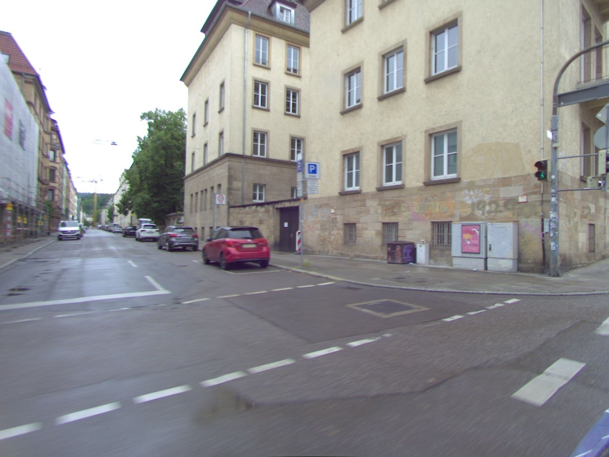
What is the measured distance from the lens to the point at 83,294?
27.9 ft

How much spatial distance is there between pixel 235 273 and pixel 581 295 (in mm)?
8917

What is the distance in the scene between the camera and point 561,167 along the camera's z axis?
34.0 ft

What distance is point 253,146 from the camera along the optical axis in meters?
29.3

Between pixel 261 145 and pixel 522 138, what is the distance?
23343 millimetres

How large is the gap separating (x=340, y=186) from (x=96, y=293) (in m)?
11.9

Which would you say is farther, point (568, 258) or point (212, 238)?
point (212, 238)

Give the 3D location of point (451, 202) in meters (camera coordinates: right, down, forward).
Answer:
(5.17, -0.89, 13.11)

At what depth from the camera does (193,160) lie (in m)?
38.9

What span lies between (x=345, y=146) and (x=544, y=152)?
351 inches

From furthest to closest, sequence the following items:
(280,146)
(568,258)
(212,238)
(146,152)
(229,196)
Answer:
(146,152) > (280,146) > (229,196) > (212,238) > (568,258)

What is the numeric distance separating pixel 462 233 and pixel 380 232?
4086 mm

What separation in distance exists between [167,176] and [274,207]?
31273 mm

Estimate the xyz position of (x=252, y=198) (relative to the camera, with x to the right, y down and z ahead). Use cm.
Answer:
(-399, -222, 2922)

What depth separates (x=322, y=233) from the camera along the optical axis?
19059 millimetres

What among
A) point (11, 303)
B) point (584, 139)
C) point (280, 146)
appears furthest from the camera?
point (280, 146)

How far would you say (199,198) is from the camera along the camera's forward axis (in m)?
35.5

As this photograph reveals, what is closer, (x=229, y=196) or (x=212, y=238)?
(x=212, y=238)

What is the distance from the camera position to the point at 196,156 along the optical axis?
37.0 metres

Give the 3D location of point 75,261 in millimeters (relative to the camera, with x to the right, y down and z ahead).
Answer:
(-9545, 1333, 16057)

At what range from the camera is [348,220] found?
17.5m

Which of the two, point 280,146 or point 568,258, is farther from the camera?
point 280,146

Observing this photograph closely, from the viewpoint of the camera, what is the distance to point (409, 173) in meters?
14.7
